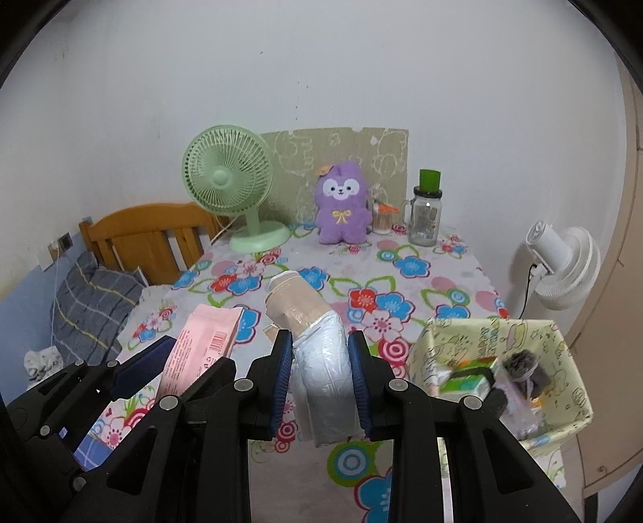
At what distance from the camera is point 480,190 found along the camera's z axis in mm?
590

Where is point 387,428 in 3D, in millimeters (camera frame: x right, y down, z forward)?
(21, 47, 64)

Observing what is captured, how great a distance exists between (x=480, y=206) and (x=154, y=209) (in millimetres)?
1096

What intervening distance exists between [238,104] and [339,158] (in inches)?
13.19

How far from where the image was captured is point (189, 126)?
59.2 centimetres

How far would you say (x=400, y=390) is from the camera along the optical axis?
0.074 metres

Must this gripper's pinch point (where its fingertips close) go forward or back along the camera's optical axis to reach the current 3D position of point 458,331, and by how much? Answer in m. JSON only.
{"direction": "forward", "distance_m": 0.108}

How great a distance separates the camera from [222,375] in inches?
4.40

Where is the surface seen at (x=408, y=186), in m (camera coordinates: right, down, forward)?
(0.250, -0.251, 0.633)

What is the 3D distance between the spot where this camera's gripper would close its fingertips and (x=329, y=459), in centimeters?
17.9

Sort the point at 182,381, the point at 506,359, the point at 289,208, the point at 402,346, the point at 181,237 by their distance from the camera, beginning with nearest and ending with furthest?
the point at 182,381 < the point at 506,359 < the point at 402,346 < the point at 289,208 < the point at 181,237

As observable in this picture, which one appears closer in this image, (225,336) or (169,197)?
(225,336)

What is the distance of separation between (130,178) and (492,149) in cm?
124.5

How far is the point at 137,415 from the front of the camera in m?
0.237

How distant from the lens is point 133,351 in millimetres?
339

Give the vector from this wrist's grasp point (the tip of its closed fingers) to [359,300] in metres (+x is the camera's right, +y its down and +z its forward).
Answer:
(0.070, 0.007, 0.299)

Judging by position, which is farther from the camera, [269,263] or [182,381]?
[269,263]

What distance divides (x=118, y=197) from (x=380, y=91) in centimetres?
104.7

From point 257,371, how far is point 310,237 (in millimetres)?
582

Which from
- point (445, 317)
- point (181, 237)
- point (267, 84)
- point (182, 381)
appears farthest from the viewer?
point (181, 237)

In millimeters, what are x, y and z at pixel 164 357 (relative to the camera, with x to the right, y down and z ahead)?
(-95, 51, 125)

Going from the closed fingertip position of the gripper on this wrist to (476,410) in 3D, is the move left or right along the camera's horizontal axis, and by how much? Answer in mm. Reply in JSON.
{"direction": "right", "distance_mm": 49}

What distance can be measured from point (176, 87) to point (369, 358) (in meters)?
0.889

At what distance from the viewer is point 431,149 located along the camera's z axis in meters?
0.562

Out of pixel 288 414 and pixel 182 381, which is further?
pixel 288 414

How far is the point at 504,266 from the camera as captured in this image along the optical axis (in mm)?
706

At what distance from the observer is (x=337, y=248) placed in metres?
0.593
